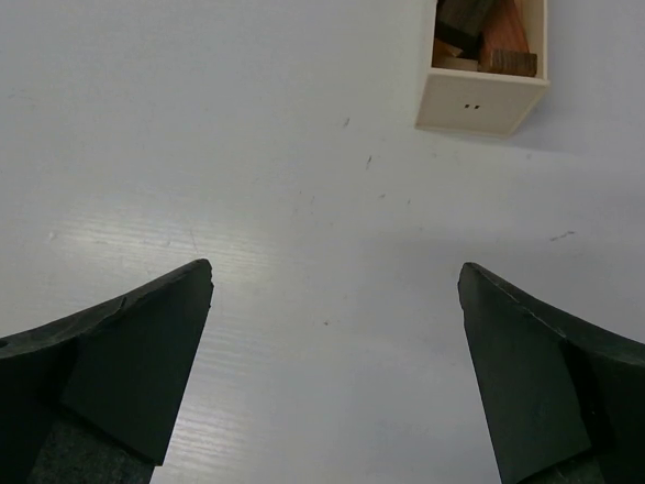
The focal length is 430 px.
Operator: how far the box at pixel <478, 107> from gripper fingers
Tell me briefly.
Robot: 20.0 centimeters, roughly.
